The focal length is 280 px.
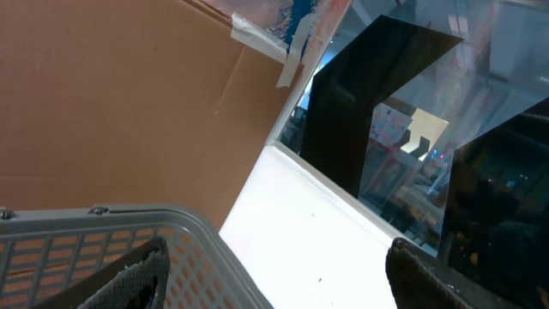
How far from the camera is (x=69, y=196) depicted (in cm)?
50.8

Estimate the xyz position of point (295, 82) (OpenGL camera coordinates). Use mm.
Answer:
(53, 199, -772)

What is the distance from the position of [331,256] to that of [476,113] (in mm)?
449

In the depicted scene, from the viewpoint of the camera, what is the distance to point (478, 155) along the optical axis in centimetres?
56.3

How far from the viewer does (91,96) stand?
0.445 m

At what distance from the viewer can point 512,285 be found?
51.7 centimetres

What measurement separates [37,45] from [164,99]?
199mm

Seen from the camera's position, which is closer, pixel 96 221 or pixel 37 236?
pixel 37 236

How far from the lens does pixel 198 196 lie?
0.750m

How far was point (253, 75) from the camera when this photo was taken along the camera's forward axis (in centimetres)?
65.5

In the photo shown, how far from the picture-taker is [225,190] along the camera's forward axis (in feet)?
2.670

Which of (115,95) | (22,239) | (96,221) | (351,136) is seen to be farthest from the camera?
(351,136)

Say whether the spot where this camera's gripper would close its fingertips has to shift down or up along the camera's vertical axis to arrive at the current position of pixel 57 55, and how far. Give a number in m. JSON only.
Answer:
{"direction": "up", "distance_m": 0.174}

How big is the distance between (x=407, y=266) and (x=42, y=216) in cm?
42.0

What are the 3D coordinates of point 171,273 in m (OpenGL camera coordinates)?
(-0.185, -0.210, -0.491)

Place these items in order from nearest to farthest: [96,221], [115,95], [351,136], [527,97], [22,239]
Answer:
1. [22,239]
2. [96,221]
3. [115,95]
4. [527,97]
5. [351,136]

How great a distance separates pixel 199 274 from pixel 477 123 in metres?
0.609

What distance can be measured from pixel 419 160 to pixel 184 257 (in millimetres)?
526

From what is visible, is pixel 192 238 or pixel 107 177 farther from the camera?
pixel 107 177

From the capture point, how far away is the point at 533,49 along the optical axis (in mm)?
527

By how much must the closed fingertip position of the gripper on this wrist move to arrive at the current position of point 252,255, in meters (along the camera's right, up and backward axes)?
(-0.069, -0.263, -0.726)

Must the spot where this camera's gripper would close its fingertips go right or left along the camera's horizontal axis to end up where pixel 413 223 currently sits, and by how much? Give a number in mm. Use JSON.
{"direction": "right", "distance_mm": 307}

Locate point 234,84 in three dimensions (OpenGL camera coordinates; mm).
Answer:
(-95, 159, -633)

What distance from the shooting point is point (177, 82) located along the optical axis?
1.755 feet

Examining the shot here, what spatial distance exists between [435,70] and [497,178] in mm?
259

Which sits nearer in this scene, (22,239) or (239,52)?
(22,239)

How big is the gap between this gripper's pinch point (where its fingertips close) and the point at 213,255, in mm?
382
